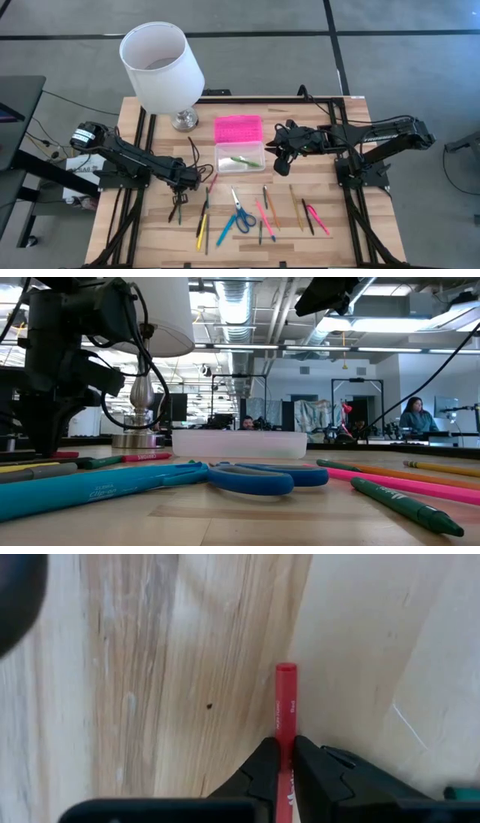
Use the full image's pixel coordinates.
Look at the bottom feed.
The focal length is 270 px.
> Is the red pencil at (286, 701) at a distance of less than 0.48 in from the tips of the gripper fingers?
No
